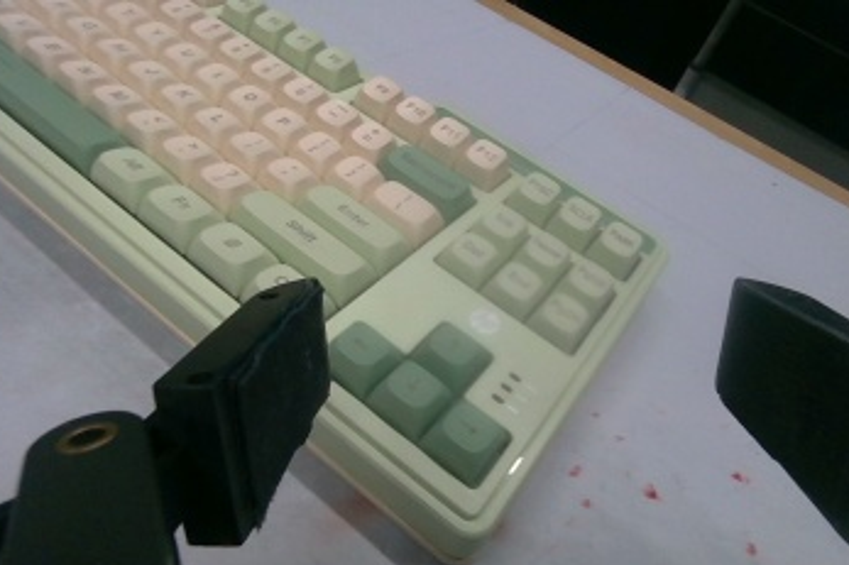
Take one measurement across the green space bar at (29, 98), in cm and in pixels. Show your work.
Physical span ≈ 1.7 cm
Edge pixels: (15, 117), (45, 79)
Apparent span = sqrt((45 - 15)^2 + (117 - 79)^2) = 48 px
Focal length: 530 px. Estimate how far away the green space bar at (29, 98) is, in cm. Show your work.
Depth = focal length * physical span / apparent span = 530 * 1.7 / 48 = 18.8 cm
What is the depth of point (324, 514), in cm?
14.5
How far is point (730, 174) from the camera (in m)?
0.366
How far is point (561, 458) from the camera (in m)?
0.179
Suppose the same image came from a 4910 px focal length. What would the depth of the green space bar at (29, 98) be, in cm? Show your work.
Depth = focal length * physical span / apparent span = 4910 * 1.7 / 48 = 173.9 cm
